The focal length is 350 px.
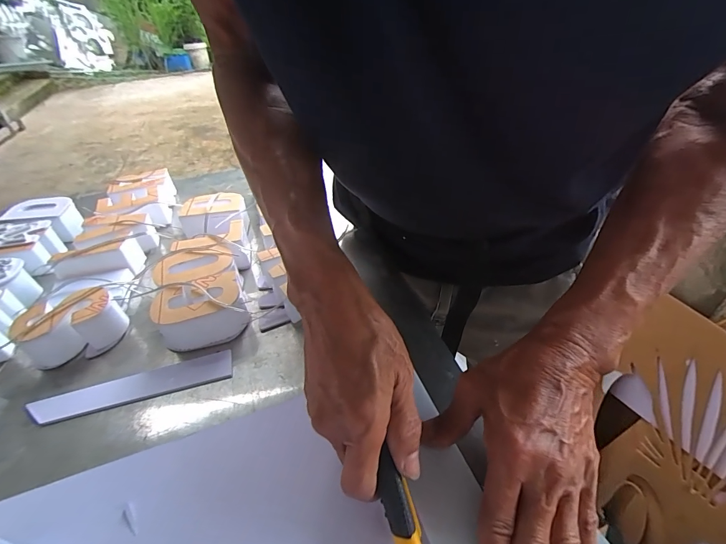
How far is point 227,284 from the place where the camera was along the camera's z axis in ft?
1.232

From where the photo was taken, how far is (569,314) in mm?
252

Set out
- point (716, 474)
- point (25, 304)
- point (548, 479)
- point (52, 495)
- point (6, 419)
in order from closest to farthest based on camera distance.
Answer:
point (548, 479)
point (52, 495)
point (6, 419)
point (25, 304)
point (716, 474)

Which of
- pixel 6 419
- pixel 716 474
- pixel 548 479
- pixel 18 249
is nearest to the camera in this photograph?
pixel 548 479

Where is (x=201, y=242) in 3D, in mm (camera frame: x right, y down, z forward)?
(-198, -36, 435)

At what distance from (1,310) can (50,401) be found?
13.1 centimetres

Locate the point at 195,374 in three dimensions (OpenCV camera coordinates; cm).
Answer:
(-16.2, 9.9, 34.4)

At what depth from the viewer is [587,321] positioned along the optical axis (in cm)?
24.8

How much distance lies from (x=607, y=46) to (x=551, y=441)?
12.02 inches

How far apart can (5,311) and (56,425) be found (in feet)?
0.517

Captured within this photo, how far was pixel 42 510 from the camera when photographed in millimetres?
266

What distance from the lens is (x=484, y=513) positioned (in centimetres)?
22.5

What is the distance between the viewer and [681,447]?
75.1cm

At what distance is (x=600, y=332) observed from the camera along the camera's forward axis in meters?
0.248

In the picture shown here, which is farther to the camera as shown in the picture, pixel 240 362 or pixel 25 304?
pixel 25 304

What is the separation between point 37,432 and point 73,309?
113 mm

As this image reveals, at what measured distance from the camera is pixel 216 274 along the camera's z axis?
0.387 m

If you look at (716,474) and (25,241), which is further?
(716,474)

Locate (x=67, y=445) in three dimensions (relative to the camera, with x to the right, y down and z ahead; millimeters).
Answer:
(-247, 146, 297)

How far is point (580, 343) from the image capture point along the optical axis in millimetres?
247

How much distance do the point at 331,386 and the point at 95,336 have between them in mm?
284

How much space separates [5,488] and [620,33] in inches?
23.42

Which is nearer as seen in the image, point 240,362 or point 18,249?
point 240,362
